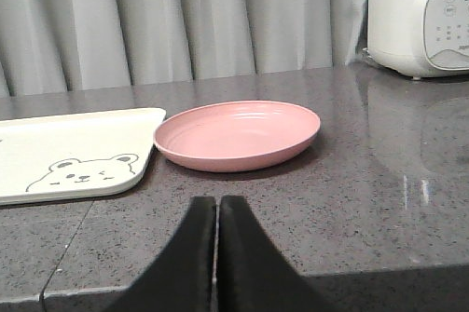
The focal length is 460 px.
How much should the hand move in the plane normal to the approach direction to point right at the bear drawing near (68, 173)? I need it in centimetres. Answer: left by 16.5 cm, down by 17.9 cm
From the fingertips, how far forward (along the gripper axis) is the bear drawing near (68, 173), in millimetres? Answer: 364 mm
